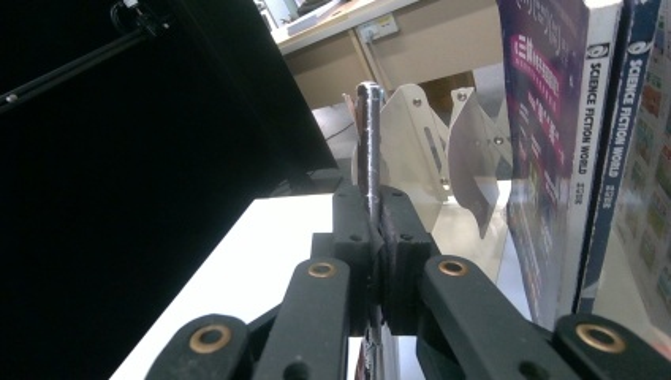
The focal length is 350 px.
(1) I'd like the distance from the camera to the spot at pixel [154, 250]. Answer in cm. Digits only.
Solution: 130.6
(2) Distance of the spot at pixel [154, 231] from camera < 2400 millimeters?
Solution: yes
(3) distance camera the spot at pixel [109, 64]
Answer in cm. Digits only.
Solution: 119.8
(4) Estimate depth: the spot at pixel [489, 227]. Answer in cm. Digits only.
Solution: 38.8
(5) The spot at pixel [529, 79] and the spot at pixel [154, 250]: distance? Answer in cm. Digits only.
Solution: 138.6
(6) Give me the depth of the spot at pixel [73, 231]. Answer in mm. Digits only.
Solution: 1087
